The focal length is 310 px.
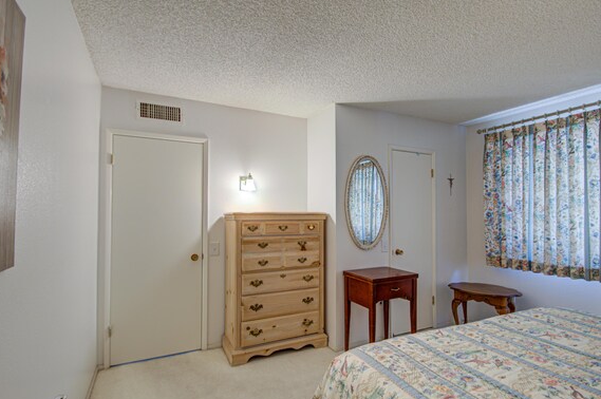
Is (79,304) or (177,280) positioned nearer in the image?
(79,304)

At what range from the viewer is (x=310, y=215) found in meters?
3.13

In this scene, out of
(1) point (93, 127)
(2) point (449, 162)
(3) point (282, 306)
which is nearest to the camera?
(1) point (93, 127)

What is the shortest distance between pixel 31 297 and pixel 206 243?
6.66ft

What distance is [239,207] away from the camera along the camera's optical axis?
3319mm

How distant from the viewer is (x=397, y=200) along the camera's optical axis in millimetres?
3485

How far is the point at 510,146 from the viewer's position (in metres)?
3.32

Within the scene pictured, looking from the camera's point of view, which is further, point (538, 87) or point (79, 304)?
point (538, 87)

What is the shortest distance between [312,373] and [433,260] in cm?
197

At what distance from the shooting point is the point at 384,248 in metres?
3.36

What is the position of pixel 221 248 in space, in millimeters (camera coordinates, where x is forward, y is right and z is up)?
(3232, -815, -511)

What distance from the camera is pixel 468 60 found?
225 centimetres

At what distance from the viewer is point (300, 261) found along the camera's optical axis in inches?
121

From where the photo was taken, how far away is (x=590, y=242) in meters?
2.62

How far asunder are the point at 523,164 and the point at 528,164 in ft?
0.15

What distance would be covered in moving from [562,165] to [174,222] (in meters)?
3.76

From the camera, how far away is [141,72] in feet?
8.42

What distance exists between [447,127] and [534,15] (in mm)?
2170

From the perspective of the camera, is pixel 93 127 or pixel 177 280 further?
pixel 177 280

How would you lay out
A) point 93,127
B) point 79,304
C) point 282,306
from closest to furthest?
point 79,304 < point 93,127 < point 282,306

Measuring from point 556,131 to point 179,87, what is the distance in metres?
3.58

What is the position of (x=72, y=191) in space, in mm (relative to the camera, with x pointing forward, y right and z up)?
(1795, -1275, 42)

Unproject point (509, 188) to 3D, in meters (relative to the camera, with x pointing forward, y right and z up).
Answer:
(3.32, 2.30, 0.12)
